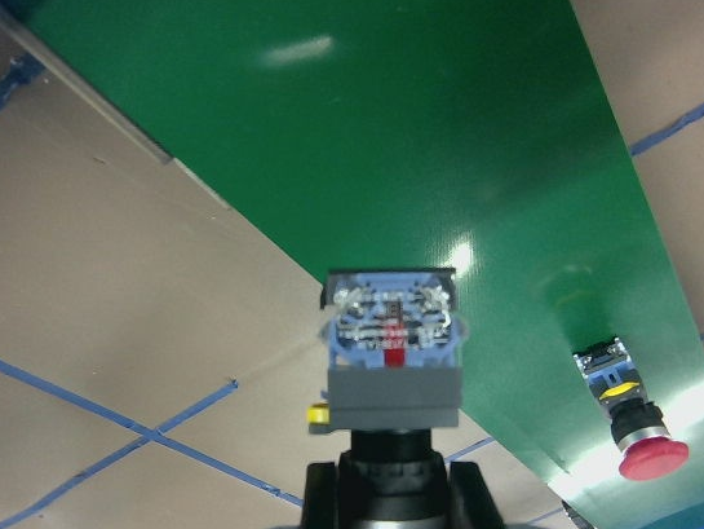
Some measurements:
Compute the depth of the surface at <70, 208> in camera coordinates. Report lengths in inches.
12.5
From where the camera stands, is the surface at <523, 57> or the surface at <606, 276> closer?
surface at <523, 57>
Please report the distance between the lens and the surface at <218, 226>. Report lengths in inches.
13.5
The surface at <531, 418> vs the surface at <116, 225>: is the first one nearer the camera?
Nope.
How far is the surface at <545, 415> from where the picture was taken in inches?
16.4
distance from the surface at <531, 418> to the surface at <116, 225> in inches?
11.6
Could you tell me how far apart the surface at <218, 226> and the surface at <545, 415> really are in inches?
10.1
